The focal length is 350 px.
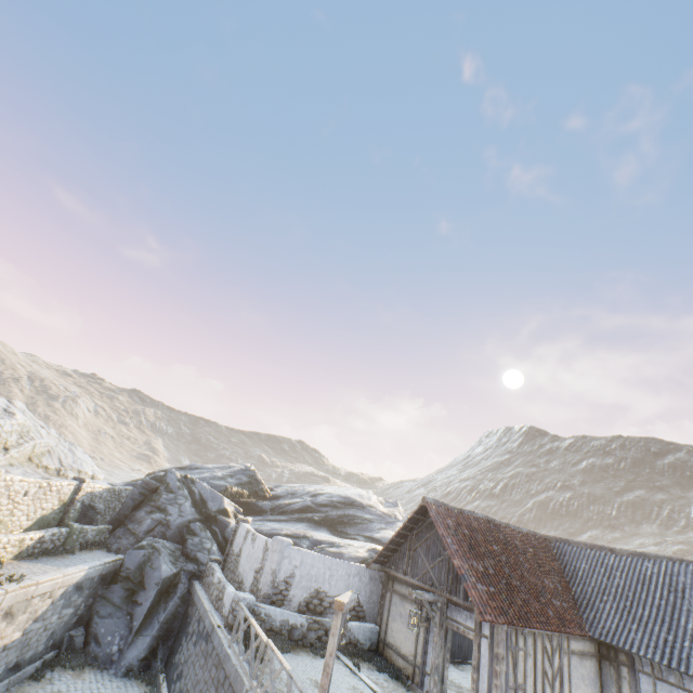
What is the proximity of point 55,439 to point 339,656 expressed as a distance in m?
26.6

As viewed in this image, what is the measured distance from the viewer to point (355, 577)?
14.9m

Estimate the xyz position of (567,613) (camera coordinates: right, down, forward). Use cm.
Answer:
(789, 951, 1235)

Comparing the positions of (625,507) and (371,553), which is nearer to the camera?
(371,553)

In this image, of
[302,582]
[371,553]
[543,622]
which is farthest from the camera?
[371,553]

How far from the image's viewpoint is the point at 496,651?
10.2 meters

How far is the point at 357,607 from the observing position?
47.8 feet

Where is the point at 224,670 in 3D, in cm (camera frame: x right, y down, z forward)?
(-391, 1041, 1112)

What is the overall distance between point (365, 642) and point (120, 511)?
1664 centimetres

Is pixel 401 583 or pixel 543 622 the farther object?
pixel 401 583

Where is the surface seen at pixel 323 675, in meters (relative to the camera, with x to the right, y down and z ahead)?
(-0.48, 6.81, 7.18)

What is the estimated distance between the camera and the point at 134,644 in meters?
15.2

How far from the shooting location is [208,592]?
629 inches

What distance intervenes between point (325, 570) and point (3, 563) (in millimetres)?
12186

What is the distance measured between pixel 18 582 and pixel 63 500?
6.61 m

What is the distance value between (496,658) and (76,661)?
53.9ft

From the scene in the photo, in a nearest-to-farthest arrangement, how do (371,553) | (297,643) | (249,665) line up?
(249,665), (297,643), (371,553)

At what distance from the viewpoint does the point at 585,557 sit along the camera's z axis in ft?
48.4

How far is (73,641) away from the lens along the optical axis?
49.1ft

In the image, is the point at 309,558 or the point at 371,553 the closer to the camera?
the point at 309,558

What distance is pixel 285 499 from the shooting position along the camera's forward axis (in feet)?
100

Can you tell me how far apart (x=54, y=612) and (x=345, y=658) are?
11.6m

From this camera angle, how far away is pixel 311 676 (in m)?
10.9
